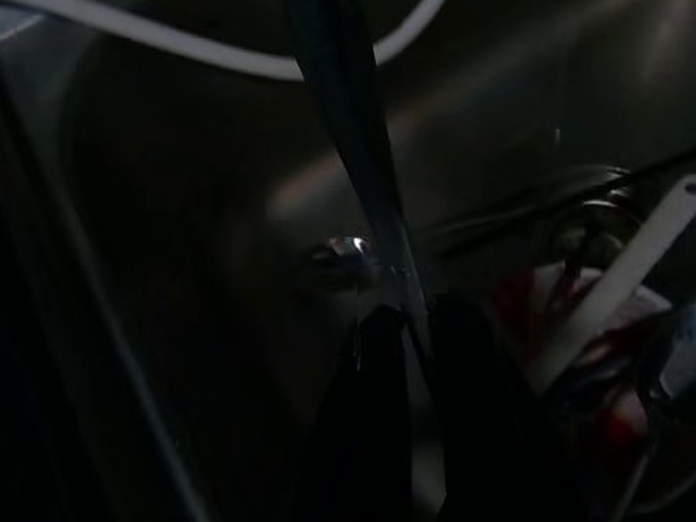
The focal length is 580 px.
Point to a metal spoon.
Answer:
(695, 338)

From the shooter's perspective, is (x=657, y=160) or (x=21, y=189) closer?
(x=21, y=189)

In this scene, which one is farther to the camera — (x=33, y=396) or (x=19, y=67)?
(x=19, y=67)

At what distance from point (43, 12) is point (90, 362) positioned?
16.8 cm

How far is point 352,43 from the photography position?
0.291ft

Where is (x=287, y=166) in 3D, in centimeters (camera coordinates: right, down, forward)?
(-4.1, -6.4, 38.5)

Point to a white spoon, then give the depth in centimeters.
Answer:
(624,264), 29.9 centimeters

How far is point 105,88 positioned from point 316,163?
0.532 ft

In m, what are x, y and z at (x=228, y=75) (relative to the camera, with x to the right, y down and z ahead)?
(-0.063, -0.098, 0.301)

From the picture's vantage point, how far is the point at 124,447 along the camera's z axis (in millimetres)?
170

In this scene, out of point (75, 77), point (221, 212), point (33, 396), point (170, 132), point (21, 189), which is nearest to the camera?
point (33, 396)

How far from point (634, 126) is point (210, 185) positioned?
11.73 inches

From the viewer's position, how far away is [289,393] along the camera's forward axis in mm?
343

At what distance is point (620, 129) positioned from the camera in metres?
0.402

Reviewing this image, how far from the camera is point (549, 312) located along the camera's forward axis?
1.014 feet

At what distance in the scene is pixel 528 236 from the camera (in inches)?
15.21

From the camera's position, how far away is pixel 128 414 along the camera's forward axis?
0.582 feet

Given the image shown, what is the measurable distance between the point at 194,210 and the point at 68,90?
10.2cm

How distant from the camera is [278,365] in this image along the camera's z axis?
352 millimetres
